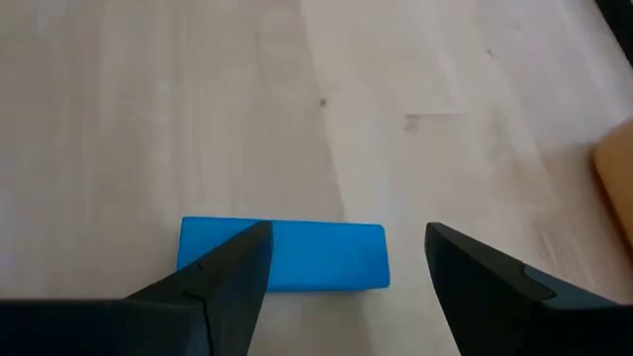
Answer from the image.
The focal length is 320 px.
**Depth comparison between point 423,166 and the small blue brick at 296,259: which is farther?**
point 423,166

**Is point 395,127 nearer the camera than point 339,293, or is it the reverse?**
point 339,293

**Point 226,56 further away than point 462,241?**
yep

